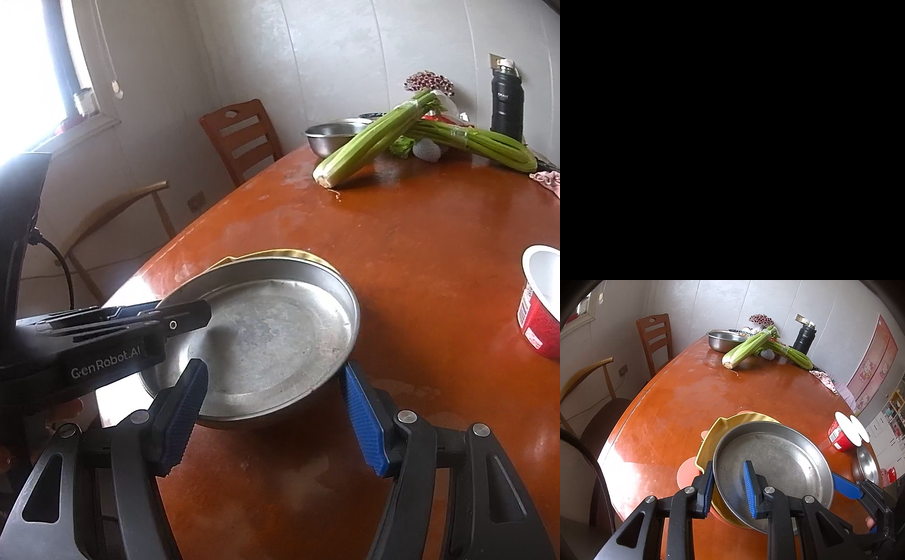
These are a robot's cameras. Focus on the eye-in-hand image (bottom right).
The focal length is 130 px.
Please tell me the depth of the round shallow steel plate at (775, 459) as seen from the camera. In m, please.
0.147 m

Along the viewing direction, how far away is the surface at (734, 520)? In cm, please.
10.6 cm

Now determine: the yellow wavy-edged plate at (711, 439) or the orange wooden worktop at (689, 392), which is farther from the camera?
the orange wooden worktop

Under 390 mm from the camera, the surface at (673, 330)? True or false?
false

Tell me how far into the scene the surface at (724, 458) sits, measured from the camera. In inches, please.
5.2 in

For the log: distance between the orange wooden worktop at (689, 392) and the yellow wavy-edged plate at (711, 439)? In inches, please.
6.0 in

